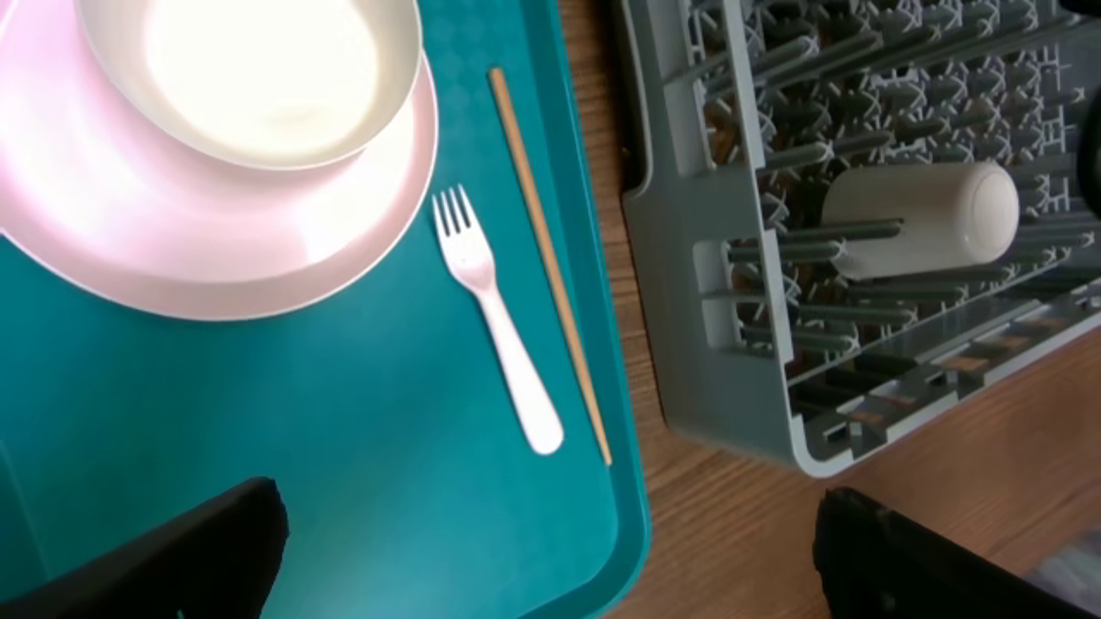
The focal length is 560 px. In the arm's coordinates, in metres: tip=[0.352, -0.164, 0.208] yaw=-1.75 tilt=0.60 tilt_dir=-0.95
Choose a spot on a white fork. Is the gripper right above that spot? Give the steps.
White fork: at (468, 255)
Where the gripper would land: (373, 359)
Error right in the image: about 0.048 m
Error up in the image: about 0.054 m
Image right, in the arm's axes = (cos(yaw), sin(yaw)) = (cos(-1.75), sin(-1.75)) = (-0.178, -0.984)
Image up, in the arm's axes = (-sin(yaw), cos(yaw)) = (0.984, -0.178)
Move = error right * image right + error up * image up = 0.048 * (-0.178, -0.984) + 0.054 * (0.984, -0.178) = (0.045, -0.057) m
Target = tip + move = (0.352, -0.164) + (0.045, -0.057) = (0.397, -0.221) m
Length of the move = sqrt(0.045^2 + (-0.057)^2) = 0.073 m
Lined up (within 0.02 m)? 0.073 >= 0.02, so no
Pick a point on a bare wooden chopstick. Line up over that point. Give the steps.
Bare wooden chopstick: at (503, 95)
Where the gripper would land: (373, 359)
Error right in the image: about 0.067 m
Error up in the image: about 0.142 m
Image right, in the arm's axes = (cos(yaw), sin(yaw)) = (cos(-1.75), sin(-1.75)) = (-0.178, -0.984)
Image up, in the arm's axes = (-sin(yaw), cos(yaw)) = (0.984, -0.178)
Move = error right * image right + error up * image up = 0.067 * (-0.178, -0.984) + 0.142 * (0.984, -0.178) = (0.128, -0.091) m
Target = tip + move = (0.352, -0.164) + (0.128, -0.091) = (0.480, -0.255) m
Length of the move = sqrt(0.128^2 + (-0.091)^2) = 0.157 m
Already lined up (within 0.02 m)? 0.157 >= 0.02, so no
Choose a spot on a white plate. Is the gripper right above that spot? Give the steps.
White plate: at (203, 239)
Where the gripper would land: (373, 359)
Error right in the image: about -0.074 m
Error up in the image: about 0.059 m
Image right, in the arm's axes = (cos(yaw), sin(yaw)) = (cos(-1.75), sin(-1.75)) = (-0.178, -0.984)
Image up, in the arm's axes = (-sin(yaw), cos(yaw)) = (0.984, -0.178)
Move = error right * image right + error up * image up = -0.074 * (-0.178, -0.984) + 0.059 * (0.984, -0.178) = (0.071, 0.062) m
Target = tip + move = (0.352, -0.164) + (0.071, 0.062) = (0.423, -0.102) m
Length of the move = sqrt(0.071^2 + 0.062^2) = 0.094 m
Lined up (within 0.02 m)? 0.094 >= 0.02, so no
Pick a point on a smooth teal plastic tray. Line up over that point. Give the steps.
Smooth teal plastic tray: at (338, 398)
Where the gripper would land: (373, 359)
Error right in the image: about -0.017 m
Error up in the image: about -0.018 m
Image right, in the arm's axes = (cos(yaw), sin(yaw)) = (cos(-1.75), sin(-1.75)) = (-0.178, -0.984)
Image up, in the arm's axes = (-sin(yaw), cos(yaw)) = (0.984, -0.178)
Move = error right * image right + error up * image up = -0.017 * (-0.178, -0.984) + (-0.018) * (0.984, -0.178) = (-0.015, 0.020) m
Target = tip + move = (0.352, -0.164) + (-0.015, 0.020) = (0.337, -0.144) m
Length of the move = sqrt((-0.015)^2 + 0.020^2) = 0.025 m
Already lined up (within 0.02 m)? 0.025 >= 0.02, so no
